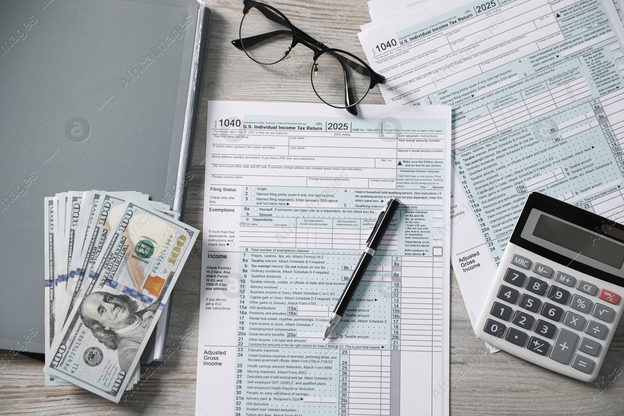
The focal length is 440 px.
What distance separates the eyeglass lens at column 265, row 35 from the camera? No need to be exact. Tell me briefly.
0.39 meters or so.
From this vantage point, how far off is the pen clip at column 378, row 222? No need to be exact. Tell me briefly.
About 0.38 meters.
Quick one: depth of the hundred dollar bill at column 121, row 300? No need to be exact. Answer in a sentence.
The depth is 0.36 meters.
